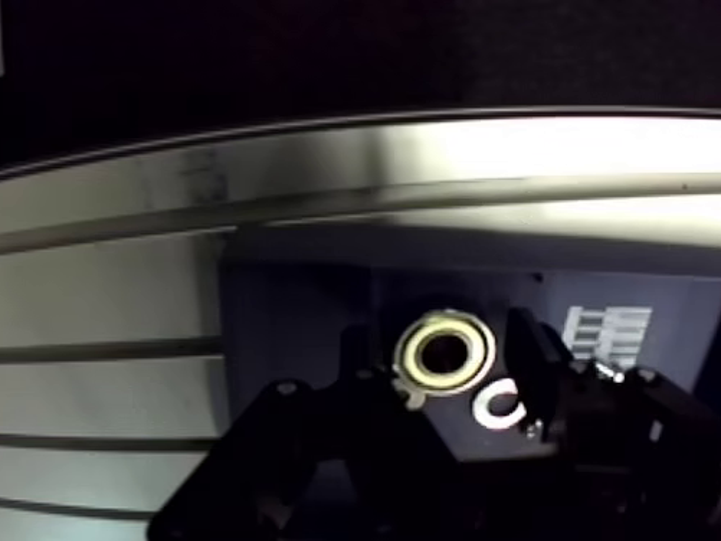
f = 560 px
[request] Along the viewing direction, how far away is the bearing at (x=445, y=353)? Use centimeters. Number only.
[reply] 18.1
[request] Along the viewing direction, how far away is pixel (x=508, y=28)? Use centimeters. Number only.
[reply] 15.7
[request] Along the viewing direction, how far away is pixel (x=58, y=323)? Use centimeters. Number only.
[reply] 19.3
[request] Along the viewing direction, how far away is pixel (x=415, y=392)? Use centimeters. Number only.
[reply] 19.4
